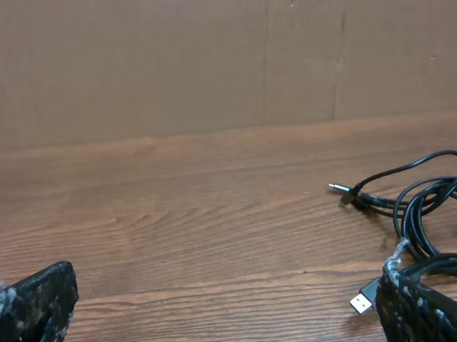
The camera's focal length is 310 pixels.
the move, not forward, that aims the claw at the small connector @ (364, 300)? Give it in cm.
=> right by 10.6, down by 12.5
